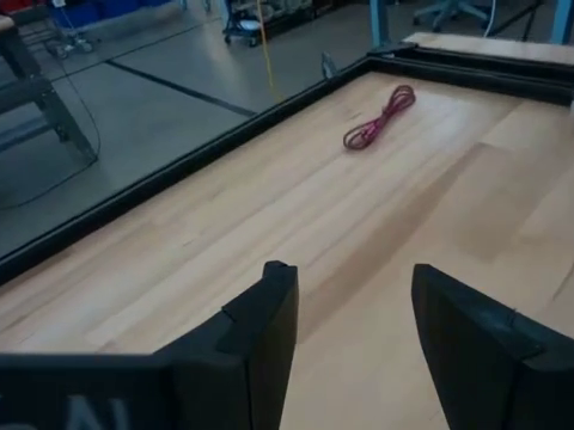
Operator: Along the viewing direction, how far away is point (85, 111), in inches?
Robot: It's about 133.1 inches away.
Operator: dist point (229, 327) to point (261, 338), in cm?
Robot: Close to 0.7 centimetres.
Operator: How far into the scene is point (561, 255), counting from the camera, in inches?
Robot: Depth: 10.5 inches.
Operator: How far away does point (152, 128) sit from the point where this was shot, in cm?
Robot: It's roughly 282.1 centimetres from the lens.
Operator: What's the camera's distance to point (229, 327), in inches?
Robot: Point (229, 327) sits about 2.7 inches away.
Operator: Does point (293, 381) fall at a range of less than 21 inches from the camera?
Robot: Yep.
